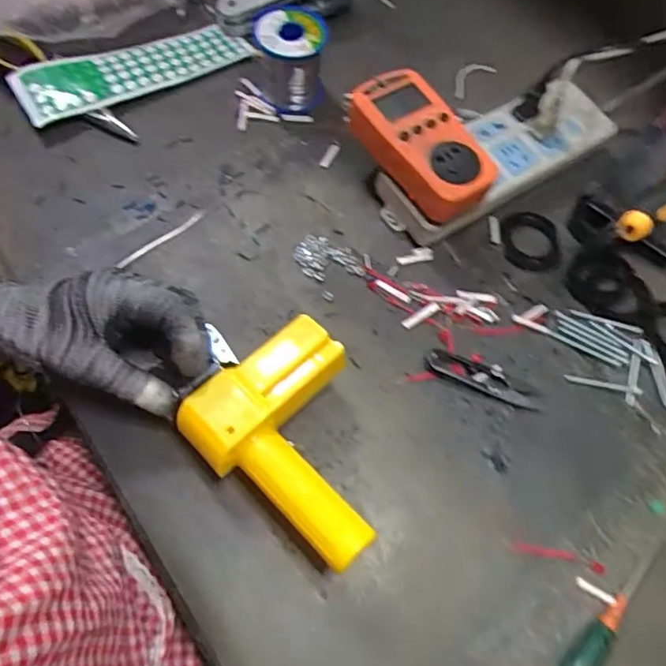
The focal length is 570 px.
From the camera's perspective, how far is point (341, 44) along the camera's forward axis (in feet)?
2.093

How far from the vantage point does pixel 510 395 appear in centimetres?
43.5

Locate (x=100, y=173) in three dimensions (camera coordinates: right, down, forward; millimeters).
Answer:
(-212, -145, 523)

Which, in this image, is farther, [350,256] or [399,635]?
[350,256]

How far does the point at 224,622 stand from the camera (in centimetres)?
36.1

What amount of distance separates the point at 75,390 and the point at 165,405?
0.085m

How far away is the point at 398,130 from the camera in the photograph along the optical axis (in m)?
0.455

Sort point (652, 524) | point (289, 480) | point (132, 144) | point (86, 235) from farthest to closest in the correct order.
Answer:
point (132, 144), point (86, 235), point (652, 524), point (289, 480)

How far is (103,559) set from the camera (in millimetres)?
359

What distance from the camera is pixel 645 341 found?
46.3 centimetres

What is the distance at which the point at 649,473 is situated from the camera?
418 mm

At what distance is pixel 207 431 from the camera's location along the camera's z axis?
0.361 meters

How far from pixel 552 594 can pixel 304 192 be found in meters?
0.376

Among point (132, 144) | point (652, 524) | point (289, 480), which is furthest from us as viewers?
point (132, 144)

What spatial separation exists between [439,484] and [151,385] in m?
0.212

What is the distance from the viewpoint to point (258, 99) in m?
0.559

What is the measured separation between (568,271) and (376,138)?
0.202 m

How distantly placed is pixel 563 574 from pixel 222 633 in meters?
0.231

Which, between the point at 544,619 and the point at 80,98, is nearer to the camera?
the point at 544,619

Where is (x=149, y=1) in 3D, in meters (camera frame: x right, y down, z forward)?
(-0.190, -0.343, 0.597)

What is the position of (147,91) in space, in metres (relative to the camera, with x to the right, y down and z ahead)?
(-0.181, -0.236, 0.563)

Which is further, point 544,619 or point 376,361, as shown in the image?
point 376,361

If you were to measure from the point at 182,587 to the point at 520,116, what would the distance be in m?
0.483
